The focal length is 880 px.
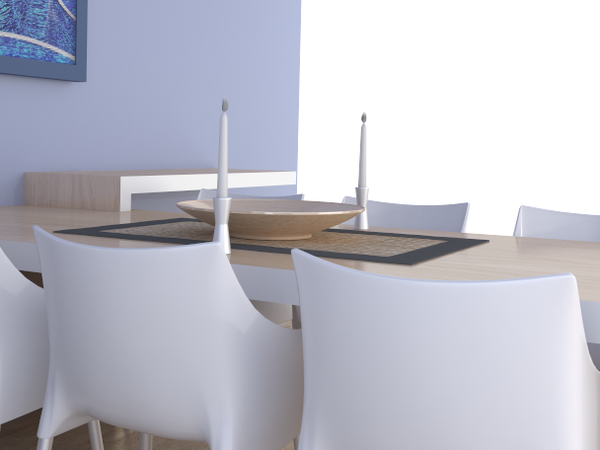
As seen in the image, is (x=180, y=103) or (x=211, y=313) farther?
(x=180, y=103)

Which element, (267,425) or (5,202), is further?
(5,202)

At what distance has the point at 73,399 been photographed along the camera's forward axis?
1.71 m

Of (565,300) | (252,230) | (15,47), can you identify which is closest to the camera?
(565,300)

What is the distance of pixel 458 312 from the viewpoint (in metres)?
1.25

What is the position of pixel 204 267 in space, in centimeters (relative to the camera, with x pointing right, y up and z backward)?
(-16, -7, -150)

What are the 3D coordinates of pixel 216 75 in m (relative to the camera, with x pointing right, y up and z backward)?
(-0.42, 0.74, -4.31)

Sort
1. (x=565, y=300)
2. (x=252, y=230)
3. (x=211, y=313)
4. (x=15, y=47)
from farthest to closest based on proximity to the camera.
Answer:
(x=15, y=47)
(x=252, y=230)
(x=211, y=313)
(x=565, y=300)

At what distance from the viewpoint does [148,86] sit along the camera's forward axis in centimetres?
383

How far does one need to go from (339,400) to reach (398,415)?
107mm

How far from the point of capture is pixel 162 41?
3.90m

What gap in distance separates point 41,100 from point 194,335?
6.63 feet

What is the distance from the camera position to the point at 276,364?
5.49 ft

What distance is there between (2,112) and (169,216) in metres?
0.78

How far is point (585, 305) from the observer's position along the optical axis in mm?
1451

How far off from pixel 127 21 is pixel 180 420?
8.13 ft

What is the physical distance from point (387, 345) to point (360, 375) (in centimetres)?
8

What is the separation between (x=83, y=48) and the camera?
11.0 ft

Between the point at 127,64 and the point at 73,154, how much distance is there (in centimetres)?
51

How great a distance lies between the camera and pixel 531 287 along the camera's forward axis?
4.02 feet

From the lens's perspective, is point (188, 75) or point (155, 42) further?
point (188, 75)

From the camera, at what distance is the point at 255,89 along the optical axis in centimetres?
465

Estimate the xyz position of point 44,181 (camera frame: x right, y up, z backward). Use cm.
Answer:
(-94, 16, -317)
